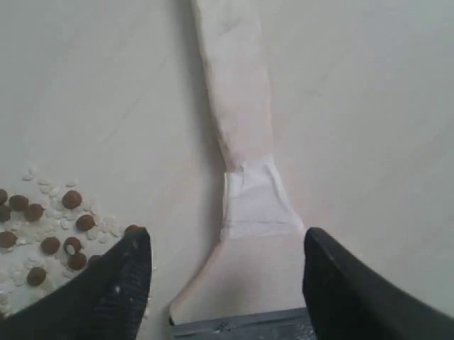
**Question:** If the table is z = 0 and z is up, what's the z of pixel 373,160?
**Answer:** 0.0 cm.

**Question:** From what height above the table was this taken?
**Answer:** 16.2 cm.

